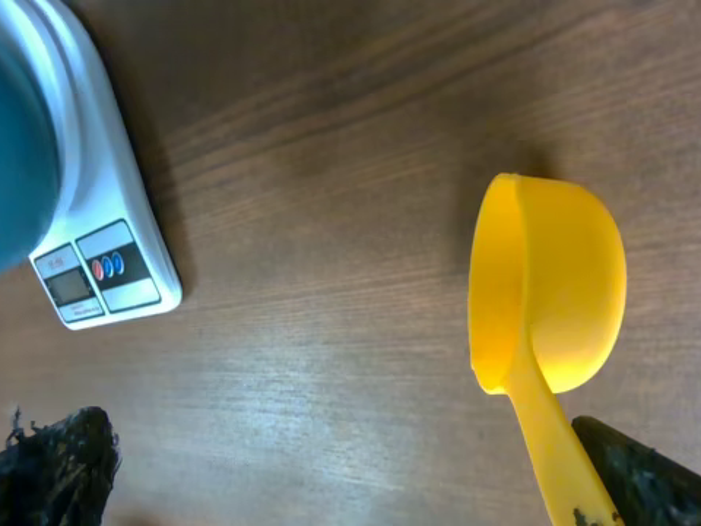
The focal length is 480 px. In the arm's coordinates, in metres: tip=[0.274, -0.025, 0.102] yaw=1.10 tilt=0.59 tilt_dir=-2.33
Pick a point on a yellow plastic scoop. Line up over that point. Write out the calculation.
Yellow plastic scoop: at (548, 256)
Going straight down, the gripper lands at: (479, 307)
Offset right in the picture ≈ 0.026 m
Offset up in the picture ≈ 0.029 m
Picture right, in the arm's axes = (cos(yaw), sin(yaw)) = (cos(1.10), sin(1.10)) = (0.454, 0.891)
Picture up, in the arm's axes = (-sin(yaw), cos(yaw)) = (-0.891, 0.454)
Move = offset right × picture right + offset up × picture up = 0.026 × (0.454, 0.891) + 0.029 × (-0.891, 0.454) = (-0.014, 0.036) m
New position = tip + move = (0.274, -0.025) + (-0.014, 0.036) = (0.260, 0.011) m
Distance to move = √((-0.014)² + 0.036²) = 0.039 m
Lined up already (within 0.02 m)? 0.039 ≥ 0.02, so no
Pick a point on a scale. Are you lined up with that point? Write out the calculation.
Scale: at (101, 257)
Going straight down, the gripper lands at: (479, 307)
Offset right in the picture ≈ -0.252 m
Offset up in the picture ≈ -0.021 m (measured in the arm's xy plane; from this camera angle, the point appears above the landing spot)
Picture right, in the arm's axes = (cos(yaw), sin(yaw)) = (cos(1.10), sin(1.10)) = (0.454, 0.891)
Picture up, in the arm's axes = (-sin(yaw), cos(yaw)) = (-0.891, 0.454)
Move = offset right × picture right + offset up × picture up = -0.252 × (0.454, 0.891) + (-0.021) × (-0.891, 0.454) = (-0.096, -0.234) m
New position = tip + move = (0.274, -0.025) + (-0.096, -0.234) = (0.178, -0.259) m
Distance to move = √((-0.096)² + (-0.234)²) = 0.253 m
Lined up (within 0.02 m)? 0.253 ≥ 0.02, so no
